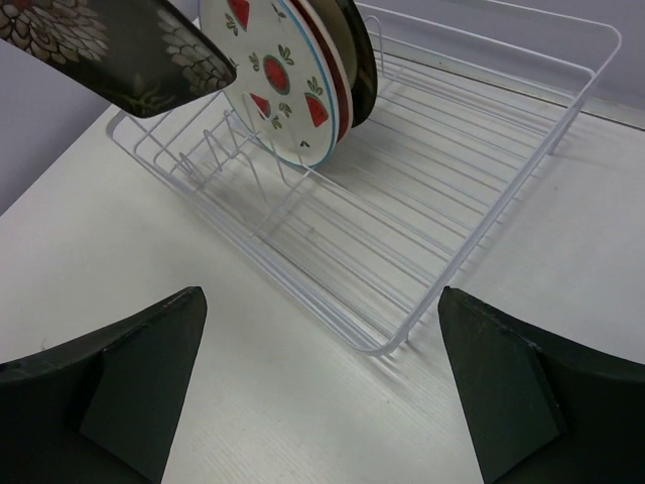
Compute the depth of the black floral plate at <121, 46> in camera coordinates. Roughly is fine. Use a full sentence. The range from the camera to the black floral plate at <121, 46> is 31 cm.
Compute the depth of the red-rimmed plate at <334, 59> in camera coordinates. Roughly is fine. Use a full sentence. The range from the camera to the red-rimmed plate at <334, 59> is 32 cm.
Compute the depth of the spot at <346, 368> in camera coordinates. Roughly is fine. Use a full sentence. The range from the camera to the spot at <346, 368> is 35 cm.
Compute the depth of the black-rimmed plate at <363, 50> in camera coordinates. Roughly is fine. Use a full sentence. The range from the camera to the black-rimmed plate at <363, 50> is 33 cm.
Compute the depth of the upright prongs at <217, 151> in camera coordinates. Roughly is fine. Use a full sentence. The range from the camera to the upright prongs at <217, 151> is 53 cm.
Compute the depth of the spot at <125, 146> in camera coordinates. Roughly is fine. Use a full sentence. The range from the camera to the spot at <125, 146> is 60 cm.
